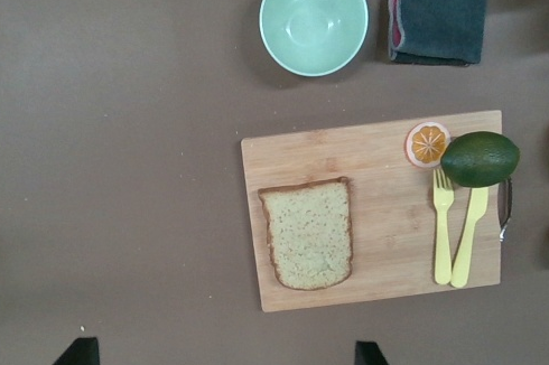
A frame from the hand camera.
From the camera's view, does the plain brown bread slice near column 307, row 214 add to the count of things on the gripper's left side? No
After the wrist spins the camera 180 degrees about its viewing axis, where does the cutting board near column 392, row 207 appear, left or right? Left
